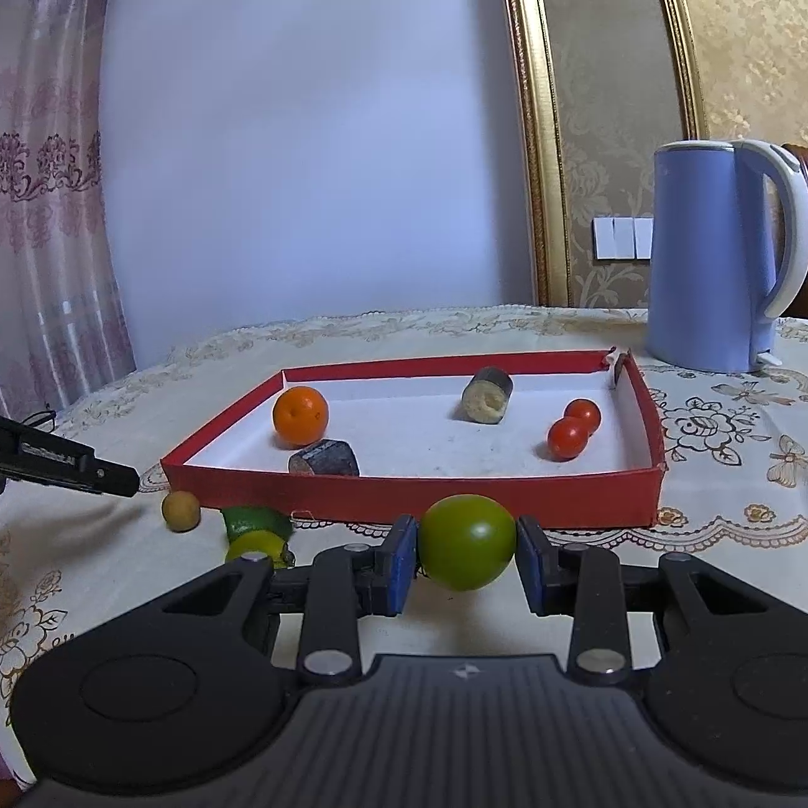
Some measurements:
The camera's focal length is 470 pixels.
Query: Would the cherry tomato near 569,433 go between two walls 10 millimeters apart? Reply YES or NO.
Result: NO
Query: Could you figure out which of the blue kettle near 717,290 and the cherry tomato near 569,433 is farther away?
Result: blue kettle
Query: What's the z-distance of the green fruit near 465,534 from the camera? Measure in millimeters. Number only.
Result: 132
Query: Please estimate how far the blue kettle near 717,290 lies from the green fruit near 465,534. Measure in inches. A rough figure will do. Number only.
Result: 15
